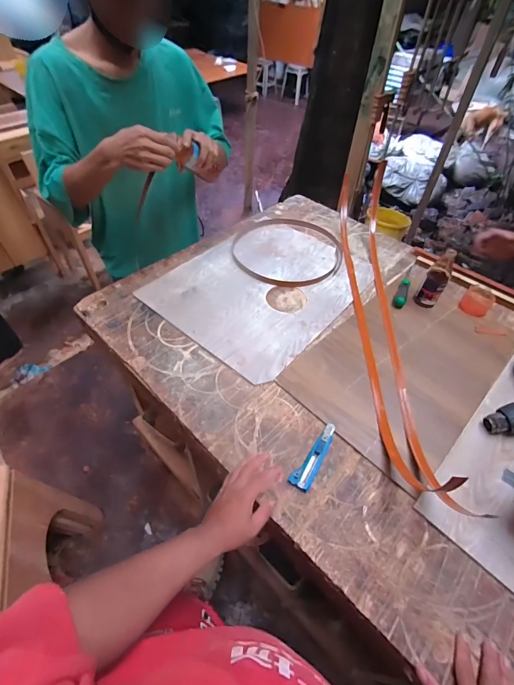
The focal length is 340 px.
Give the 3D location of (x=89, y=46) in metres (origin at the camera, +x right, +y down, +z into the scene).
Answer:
(-0.374, -0.661, 0.750)

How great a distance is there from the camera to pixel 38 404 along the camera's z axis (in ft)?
5.634

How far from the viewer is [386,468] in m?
0.656

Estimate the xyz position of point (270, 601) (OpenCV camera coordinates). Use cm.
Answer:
(4.8, 90.1, 116.5)

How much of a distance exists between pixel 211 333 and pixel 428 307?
2.011 feet

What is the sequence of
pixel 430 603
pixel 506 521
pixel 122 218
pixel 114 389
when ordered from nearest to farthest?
1. pixel 430 603
2. pixel 506 521
3. pixel 122 218
4. pixel 114 389

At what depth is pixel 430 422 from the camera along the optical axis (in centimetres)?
73.2

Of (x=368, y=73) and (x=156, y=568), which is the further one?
(x=368, y=73)

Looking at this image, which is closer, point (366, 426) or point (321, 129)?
point (366, 426)

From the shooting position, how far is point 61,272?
7.755ft

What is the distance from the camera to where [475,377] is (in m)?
0.809

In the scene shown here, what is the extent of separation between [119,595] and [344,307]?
798 mm

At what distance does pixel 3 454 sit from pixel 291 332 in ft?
4.867

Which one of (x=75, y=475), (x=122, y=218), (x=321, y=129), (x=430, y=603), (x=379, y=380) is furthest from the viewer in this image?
(x=321, y=129)

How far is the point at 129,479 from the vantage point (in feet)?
4.734

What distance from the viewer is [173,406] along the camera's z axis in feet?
2.436

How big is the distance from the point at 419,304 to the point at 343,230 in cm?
40.1

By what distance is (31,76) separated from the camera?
0.730 m

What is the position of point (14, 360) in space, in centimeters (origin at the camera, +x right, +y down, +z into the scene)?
(-138.3, 10.5, 191.3)

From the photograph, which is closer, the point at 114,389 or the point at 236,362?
the point at 236,362

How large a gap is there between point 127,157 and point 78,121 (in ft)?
0.747

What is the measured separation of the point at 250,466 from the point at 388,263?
0.842 metres

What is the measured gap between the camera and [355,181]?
211.4 cm
